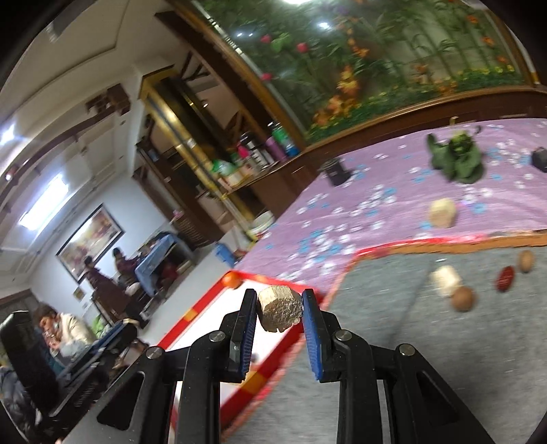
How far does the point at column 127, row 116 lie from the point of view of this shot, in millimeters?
2363
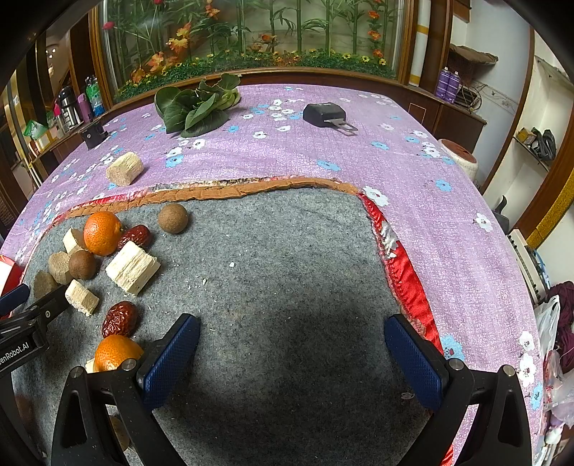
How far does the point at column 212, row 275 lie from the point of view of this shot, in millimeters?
129
